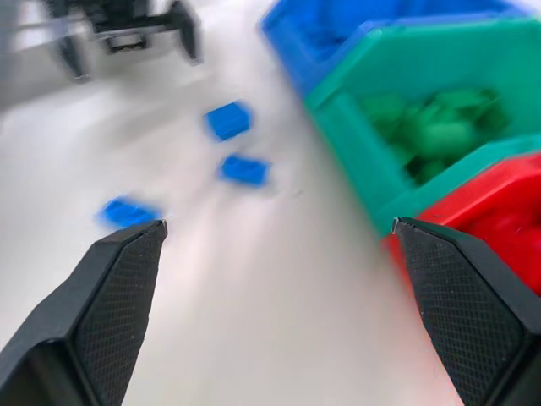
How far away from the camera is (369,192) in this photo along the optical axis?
0.19 meters

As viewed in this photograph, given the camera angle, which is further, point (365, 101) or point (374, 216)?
point (365, 101)

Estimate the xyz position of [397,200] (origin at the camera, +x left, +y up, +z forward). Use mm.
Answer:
(-71, 0, 178)

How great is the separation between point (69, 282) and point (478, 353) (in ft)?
0.27

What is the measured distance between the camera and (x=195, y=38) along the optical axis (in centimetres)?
26.2

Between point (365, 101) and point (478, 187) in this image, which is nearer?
point (478, 187)

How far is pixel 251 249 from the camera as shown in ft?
0.67

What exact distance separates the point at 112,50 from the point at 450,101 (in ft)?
0.90

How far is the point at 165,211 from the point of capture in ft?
0.71

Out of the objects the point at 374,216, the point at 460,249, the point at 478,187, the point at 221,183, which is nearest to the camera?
the point at 460,249

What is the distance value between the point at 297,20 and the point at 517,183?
23.8 cm

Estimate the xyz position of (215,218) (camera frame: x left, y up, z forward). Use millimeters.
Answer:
(32, -11, 216)

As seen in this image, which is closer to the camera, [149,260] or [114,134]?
[149,260]

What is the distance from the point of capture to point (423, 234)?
0.09 m

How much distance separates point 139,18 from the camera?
0.870ft

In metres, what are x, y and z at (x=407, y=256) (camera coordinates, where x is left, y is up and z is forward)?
(-0.041, -0.016, 0.095)

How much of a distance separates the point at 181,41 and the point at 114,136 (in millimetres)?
94

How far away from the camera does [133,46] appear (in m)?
0.28

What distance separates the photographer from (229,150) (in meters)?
0.25

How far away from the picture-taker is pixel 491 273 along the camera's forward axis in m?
0.07

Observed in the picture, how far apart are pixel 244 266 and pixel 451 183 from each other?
0.388 ft

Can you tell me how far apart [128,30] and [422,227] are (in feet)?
0.90

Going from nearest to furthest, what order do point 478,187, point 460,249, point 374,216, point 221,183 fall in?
point 460,249 → point 478,187 → point 374,216 → point 221,183
